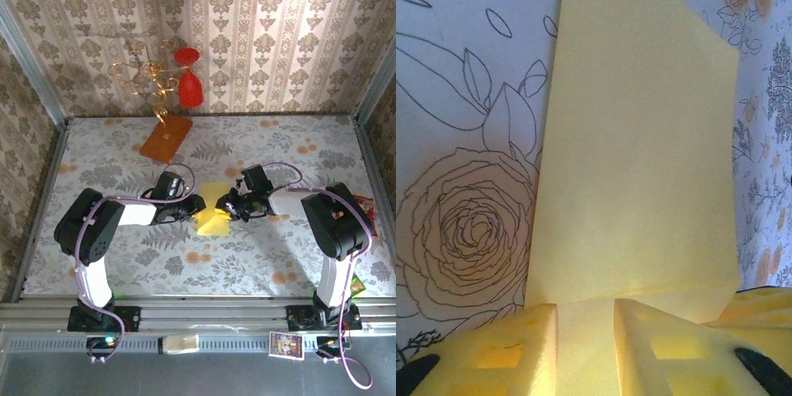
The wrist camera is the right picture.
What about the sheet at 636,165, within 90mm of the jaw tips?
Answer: yep
